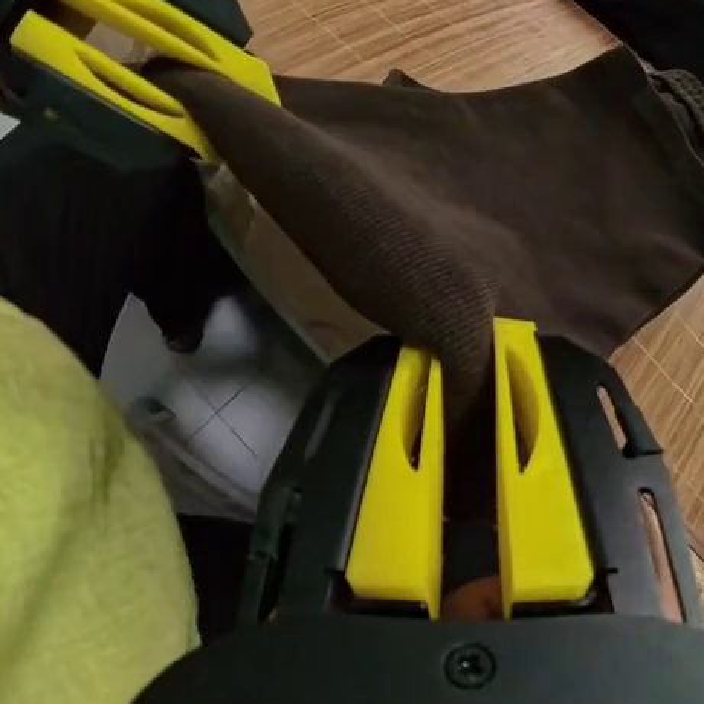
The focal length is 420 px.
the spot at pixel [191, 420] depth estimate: 897 mm.
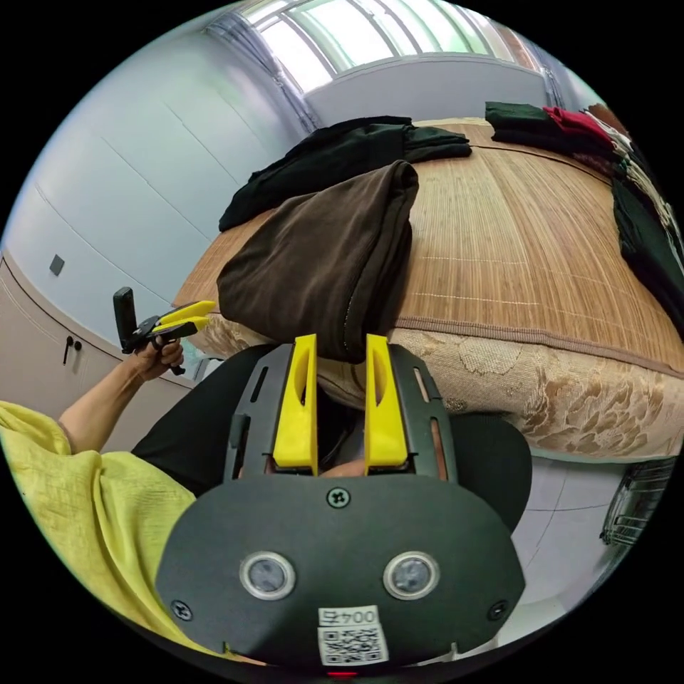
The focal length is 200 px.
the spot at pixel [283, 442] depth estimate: 64 mm.
